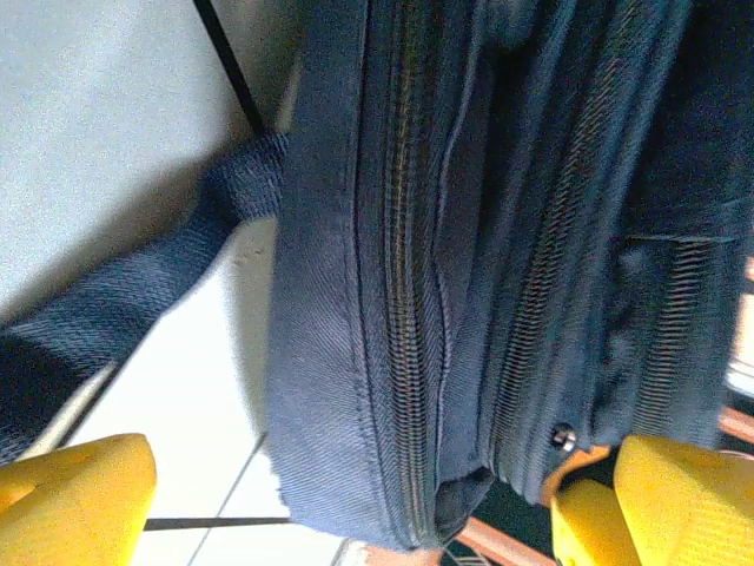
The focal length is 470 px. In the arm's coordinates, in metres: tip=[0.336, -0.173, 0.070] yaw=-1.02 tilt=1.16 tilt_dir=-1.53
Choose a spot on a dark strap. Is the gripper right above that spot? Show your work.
Dark strap: pixel (154, 271)
Going straight down, the gripper lands at: (158, 342)
Gap right in the picture ≈ 0.008 m
Gap up in the picture ≈ 0.017 m
Picture right, in the arm's axes = (cos(yaw), sin(yaw)) = (cos(-1.02), sin(-1.02)) = (0.523, -0.852)
Picture up, in the arm's axes = (-sin(yaw), cos(yaw)) = (0.852, 0.523)
Move = gap right * picture right + gap up * picture up = 0.008 * (0.523, -0.852) + 0.017 * (0.852, 0.523) = (0.019, 0.002) m
Goal = tip + move = (0.336, -0.173) + (0.019, 0.002) = (0.355, -0.171) m
Distance to move = sqrt(0.019^2 + 0.002^2) = 0.019 m
Lined up (within 0.02 m)? 0.019 < 0.02, so yes
